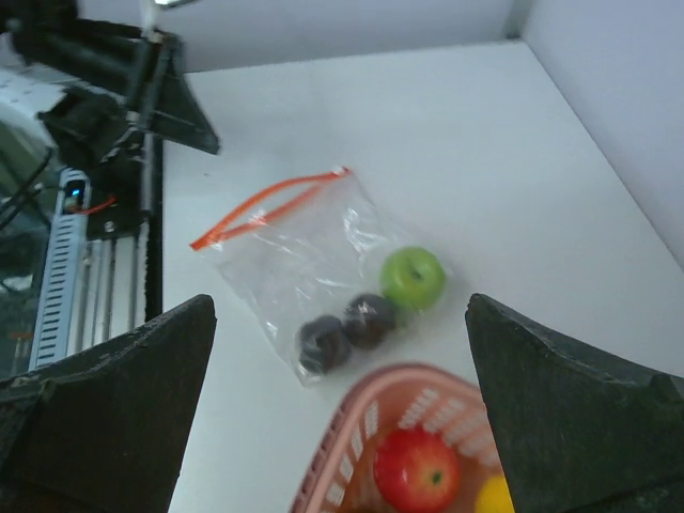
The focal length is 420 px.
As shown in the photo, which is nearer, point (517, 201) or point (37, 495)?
point (37, 495)

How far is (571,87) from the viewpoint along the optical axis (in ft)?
2.465

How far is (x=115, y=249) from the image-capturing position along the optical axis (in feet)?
1.856

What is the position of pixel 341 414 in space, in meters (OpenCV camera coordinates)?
(-0.003, 0.117, 0.309)

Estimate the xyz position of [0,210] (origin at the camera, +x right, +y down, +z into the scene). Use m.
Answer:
(-0.482, -0.065, 0.577)

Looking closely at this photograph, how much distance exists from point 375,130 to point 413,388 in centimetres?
48.1

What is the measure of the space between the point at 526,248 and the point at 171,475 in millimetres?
577

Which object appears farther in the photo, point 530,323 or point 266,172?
point 266,172

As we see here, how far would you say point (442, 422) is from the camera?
37.4 cm

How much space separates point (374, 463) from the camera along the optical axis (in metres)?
0.408

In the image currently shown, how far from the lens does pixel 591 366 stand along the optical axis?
86mm

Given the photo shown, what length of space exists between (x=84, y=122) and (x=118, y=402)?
0.514 m

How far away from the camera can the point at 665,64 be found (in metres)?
0.575

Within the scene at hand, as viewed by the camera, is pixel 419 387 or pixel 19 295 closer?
pixel 419 387

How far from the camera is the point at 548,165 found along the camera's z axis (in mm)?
679

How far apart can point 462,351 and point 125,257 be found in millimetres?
457

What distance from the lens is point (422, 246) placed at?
588 millimetres
